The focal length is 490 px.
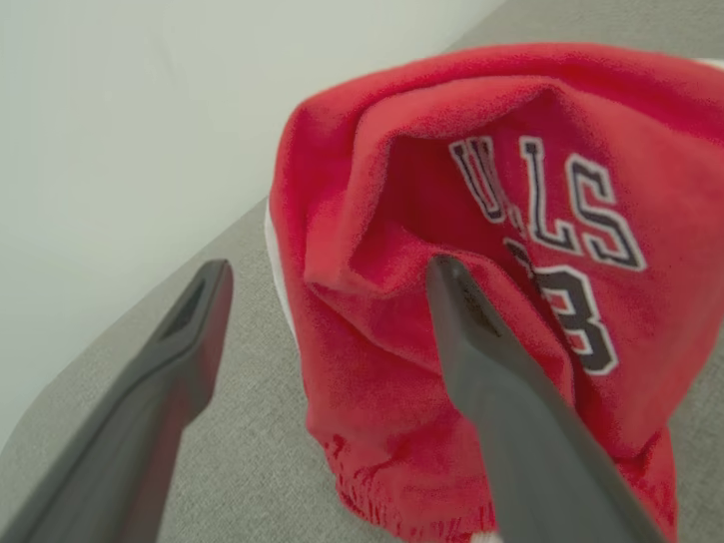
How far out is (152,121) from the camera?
15.27 inches

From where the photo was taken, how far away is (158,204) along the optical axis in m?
0.42

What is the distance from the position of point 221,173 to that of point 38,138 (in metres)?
0.16

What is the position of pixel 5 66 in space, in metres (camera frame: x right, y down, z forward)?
(-0.244, -0.142, 0.307)

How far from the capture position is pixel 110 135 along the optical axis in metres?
0.37

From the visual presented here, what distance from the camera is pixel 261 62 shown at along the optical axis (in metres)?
0.42

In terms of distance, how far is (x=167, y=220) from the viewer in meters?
0.43

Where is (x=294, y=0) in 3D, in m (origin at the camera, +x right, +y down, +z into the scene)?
(-0.058, -0.235, 0.415)

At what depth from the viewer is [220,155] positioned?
44.1 cm

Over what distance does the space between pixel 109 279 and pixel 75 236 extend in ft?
0.17

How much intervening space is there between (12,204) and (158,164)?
0.385ft

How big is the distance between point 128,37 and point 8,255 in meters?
0.20

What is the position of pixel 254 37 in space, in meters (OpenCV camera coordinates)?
(-0.091, -0.201, 0.409)

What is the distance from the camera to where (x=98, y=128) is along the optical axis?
36.4cm

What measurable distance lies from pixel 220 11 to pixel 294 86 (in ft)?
0.31

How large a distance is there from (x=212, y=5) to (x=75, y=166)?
6.63 inches

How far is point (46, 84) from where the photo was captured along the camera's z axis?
0.33m

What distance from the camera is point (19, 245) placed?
0.36 meters
